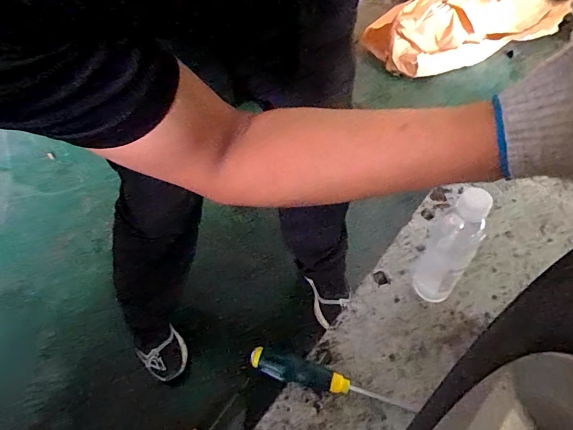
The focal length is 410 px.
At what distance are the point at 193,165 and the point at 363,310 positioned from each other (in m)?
0.355

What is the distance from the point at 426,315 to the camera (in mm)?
576

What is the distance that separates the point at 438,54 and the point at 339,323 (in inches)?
60.41

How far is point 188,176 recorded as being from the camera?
0.357 meters

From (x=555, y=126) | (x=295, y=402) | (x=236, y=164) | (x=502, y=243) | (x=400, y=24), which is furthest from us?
(x=400, y=24)

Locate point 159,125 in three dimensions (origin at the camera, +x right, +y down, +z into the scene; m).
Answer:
(-0.096, -0.068, 0.312)

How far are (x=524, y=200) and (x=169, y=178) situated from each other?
1.969 ft

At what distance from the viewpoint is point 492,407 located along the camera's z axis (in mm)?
211

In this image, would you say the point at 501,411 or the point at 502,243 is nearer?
the point at 501,411

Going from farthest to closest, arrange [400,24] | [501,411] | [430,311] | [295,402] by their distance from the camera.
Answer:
[400,24] > [430,311] > [295,402] > [501,411]

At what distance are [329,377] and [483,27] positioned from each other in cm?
172.8

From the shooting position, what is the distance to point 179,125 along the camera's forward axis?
32.6cm

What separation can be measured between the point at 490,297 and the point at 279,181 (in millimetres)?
412

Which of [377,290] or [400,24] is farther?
[400,24]

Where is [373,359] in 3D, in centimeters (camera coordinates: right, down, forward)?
(11.6, 19.3, 54.9)

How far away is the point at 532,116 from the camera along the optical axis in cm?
25.0

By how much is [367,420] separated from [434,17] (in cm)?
171.9

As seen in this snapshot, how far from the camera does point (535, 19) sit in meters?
1.933

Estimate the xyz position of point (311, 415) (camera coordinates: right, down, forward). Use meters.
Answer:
(0.032, 0.251, 0.514)

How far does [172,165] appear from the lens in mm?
347

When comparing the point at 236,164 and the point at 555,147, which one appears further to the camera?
the point at 236,164

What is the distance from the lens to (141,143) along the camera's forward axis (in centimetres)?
32.4

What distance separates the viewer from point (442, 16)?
1.723 meters
